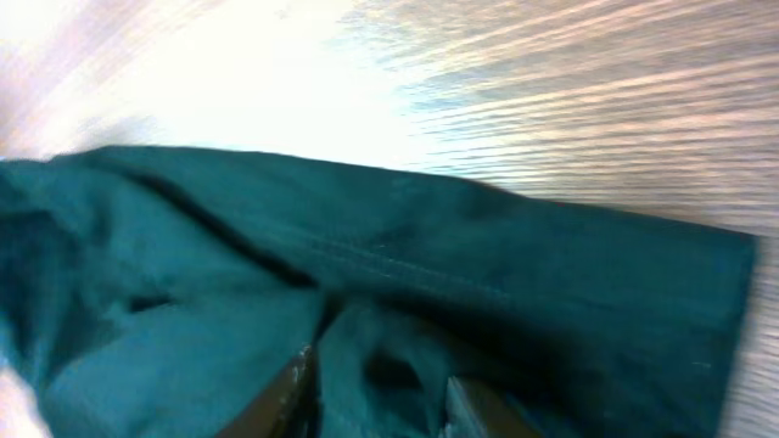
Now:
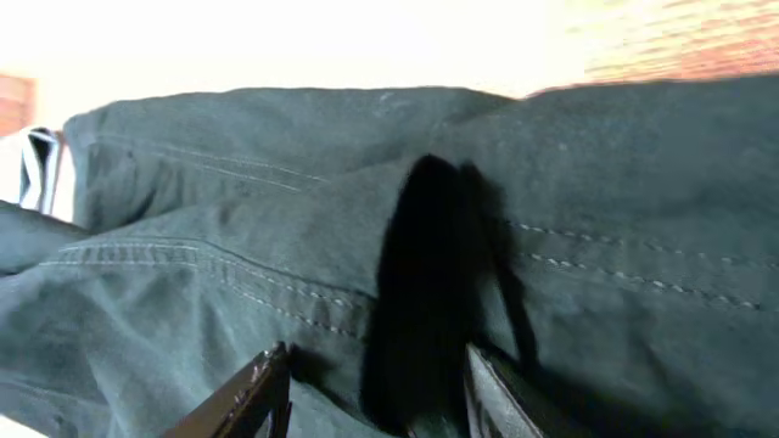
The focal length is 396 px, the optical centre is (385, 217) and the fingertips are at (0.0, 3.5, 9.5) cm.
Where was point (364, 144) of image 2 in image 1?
[378, 221]
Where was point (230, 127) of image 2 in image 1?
[246, 190]
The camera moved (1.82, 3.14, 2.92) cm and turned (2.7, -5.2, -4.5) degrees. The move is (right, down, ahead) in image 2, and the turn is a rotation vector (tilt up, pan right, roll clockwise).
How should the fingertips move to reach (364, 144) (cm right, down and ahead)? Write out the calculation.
Same point in image 1: (378, 221)
Lens distortion: small
With the camera's turn undone = (378, 221) rotated by (-2.7, 5.2, 4.5) degrees = (413, 241)
Shift in y = 241 - 144 = 97 px
Pixels from centre = 241 - 217 = 24 px
Depth = (focal length × move down - pixels from centre × move ahead) / shift = (396 × 3.14 - 24 × 2.92) / 97 = (1243.44 - 70.08) / 97 = 1173.36 / 97 = 12.1 cm
Right of the camera = (x - centre x) × depth / focal length = (364 - 385) × 12.1 / 396 = -0.6 cm
Down from the camera = (y - centre y) × depth / focal length = (144 - 217) × 12.1 / 396 = -2.2 cm
Offset = (right, down, depth) - fingertips = (-0.6, -2.2, 12.1) - (0.0, 3.5, 9.5) = (-0.6, -5.7, 2.6) cm
Between the fingers? no
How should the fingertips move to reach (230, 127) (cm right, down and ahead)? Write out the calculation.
Same point in image 1: (246, 190)
Lens distortion: small
With the camera's turn undone = (246, 190) rotated by (-2.7, 5.2, 4.5) degrees = (287, 200)
Shift in y = 200 - 127 = 73 px
Pixels from centre = 200 - 217 = -17 px
Depth = (focal length × move down - pixels from centre × move ahead) / shift = (396 × 3.14 - (-17) × 2.92) / 73 = (1243.44 - (-49.64)) / 73 = 1293.08 / 73 = 17.7 cm
Right of the camera = (x - centre x) × depth / focal length = (230 - 385) × 17.7 / 396 = -6.9 cm
Down from the camera = (y - centre y) × depth / focal length = (127 - 217) × 17.7 / 396 = -4.0 cm
Offset = (right, down, depth) - fingertips = (-6.9, -4.0, 17.7) - (0.0, 3.5, 9.5) = (-6.9, -7.5, 8.2) cm
Between the fingers? no
